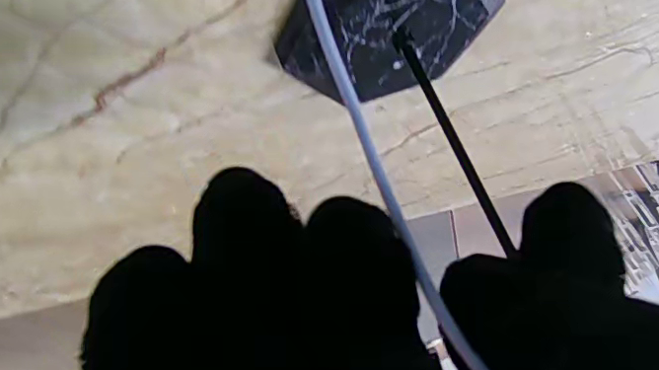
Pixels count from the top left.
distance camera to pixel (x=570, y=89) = 14.2 in
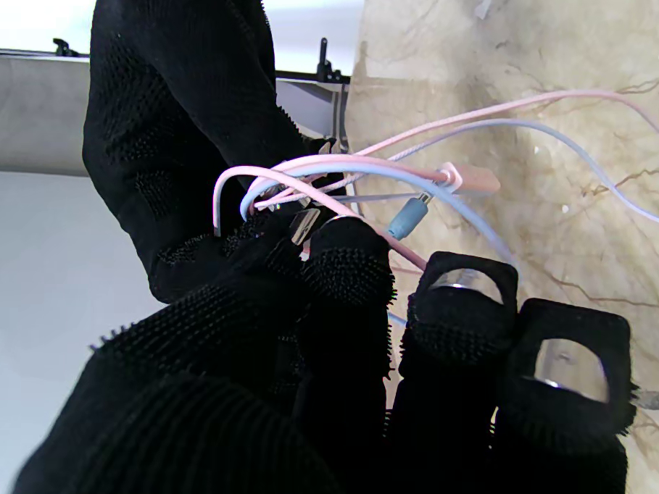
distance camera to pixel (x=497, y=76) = 12.3 in
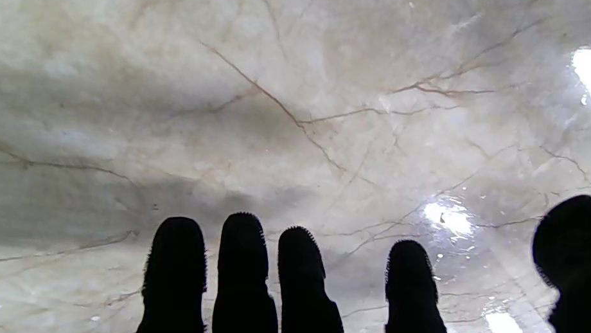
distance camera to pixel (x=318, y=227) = 9.0 in
